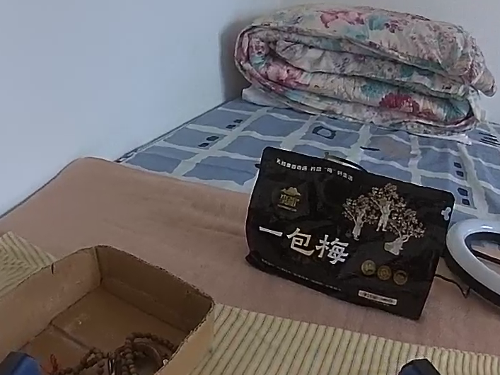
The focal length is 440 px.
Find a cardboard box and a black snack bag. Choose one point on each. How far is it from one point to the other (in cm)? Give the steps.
Cardboard box: pixel (98, 296), depth ~ 47.7 cm
Black snack bag: pixel (358, 235), depth ~ 47.8 cm
Difference in the image plane ~ 30.2 cm
Depth difference = 47.8 - 47.7 = 0.1 cm
Total distance = sqrt(difference in the image plane**2 + depth difference**2) = sqrt(30.2**2 + 0.1**2) = 30.2 cm
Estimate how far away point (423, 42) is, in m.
0.966
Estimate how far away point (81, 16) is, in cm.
68.7
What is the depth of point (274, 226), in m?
0.520
